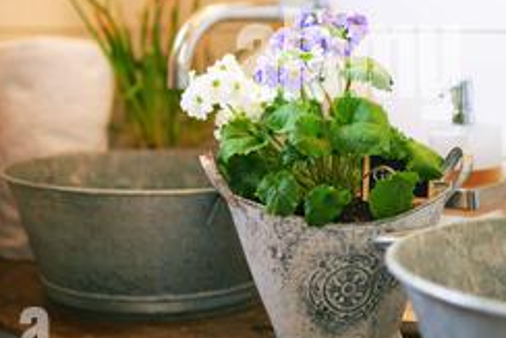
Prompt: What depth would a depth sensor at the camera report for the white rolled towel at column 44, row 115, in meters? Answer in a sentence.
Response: Seen from the camera, the white rolled towel at column 44, row 115 lies at a depth of 1.90 meters.

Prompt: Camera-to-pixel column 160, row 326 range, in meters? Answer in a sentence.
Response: From where the picture was taken, pixel column 160, row 326 is about 1.62 meters away.

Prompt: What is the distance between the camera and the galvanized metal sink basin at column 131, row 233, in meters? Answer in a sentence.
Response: From the viewpoint of this photo, the galvanized metal sink basin at column 131, row 233 is 1.60 meters away.

